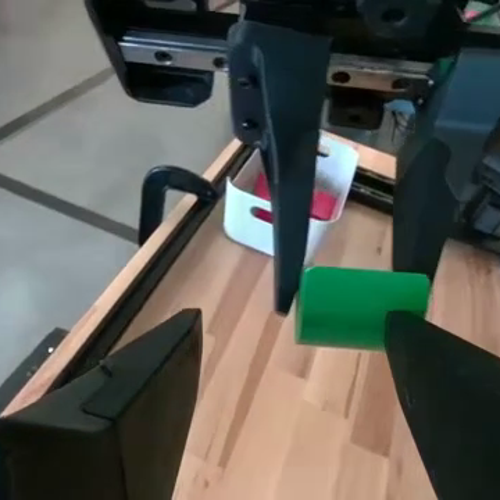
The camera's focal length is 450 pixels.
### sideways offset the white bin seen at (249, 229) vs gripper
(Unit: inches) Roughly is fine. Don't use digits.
left: one inch

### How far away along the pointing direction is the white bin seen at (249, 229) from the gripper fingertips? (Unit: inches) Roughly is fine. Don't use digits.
seventeen inches

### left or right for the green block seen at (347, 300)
right

